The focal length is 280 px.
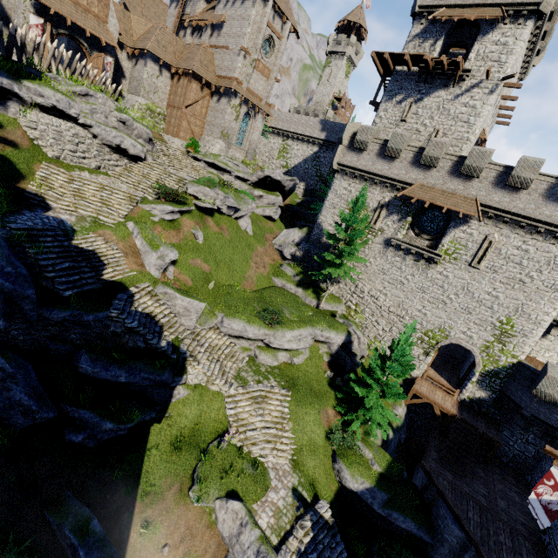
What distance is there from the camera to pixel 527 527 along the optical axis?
15656mm

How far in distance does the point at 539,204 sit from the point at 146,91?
3549 centimetres

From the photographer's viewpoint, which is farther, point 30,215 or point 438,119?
point 438,119

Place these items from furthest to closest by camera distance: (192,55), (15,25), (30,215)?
(192,55) > (15,25) > (30,215)

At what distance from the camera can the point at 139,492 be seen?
12367 millimetres

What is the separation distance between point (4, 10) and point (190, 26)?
56.6 ft

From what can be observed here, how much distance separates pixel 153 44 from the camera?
27.1 m

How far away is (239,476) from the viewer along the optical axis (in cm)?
1359

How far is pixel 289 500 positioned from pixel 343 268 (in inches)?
627

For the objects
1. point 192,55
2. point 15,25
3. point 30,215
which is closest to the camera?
point 30,215

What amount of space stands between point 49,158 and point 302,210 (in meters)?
28.5

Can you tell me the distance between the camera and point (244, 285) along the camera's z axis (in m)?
23.5

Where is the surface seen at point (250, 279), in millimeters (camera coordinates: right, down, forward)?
(-2487, 38, 24484)

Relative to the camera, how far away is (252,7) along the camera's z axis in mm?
27312

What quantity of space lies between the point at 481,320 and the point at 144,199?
87.5ft

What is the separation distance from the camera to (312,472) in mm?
15539

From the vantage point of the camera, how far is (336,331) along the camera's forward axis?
21.5 meters

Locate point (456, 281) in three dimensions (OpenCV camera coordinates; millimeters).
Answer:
(13991, 172, 22000)

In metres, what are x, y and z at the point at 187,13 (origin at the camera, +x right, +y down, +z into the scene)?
(-10.55, -30.75, 32.31)

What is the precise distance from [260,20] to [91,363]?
113ft

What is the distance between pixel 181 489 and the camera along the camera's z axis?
12.6 metres

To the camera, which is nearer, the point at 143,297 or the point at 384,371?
the point at 143,297
